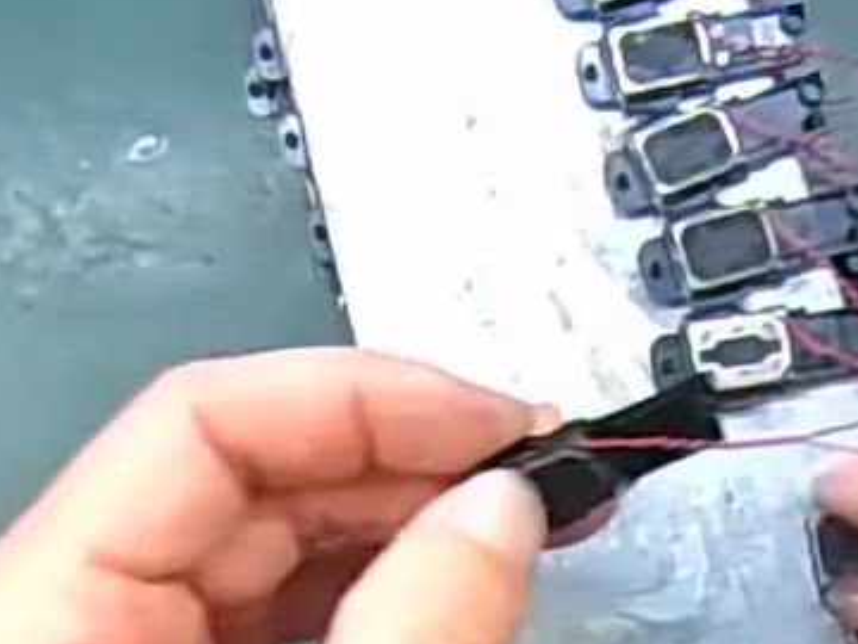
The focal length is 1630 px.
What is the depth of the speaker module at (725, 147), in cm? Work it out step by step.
Endpoints: (605, 187), (824, 98)
Actual span ≈ 4.0 cm
Apparent span = √((824 - 605)² + (187 - 98)²) = 236 px
Distance from the camera = focal length × actual span / apparent span = 1630 × 4.0 / 236 = 27.6 cm
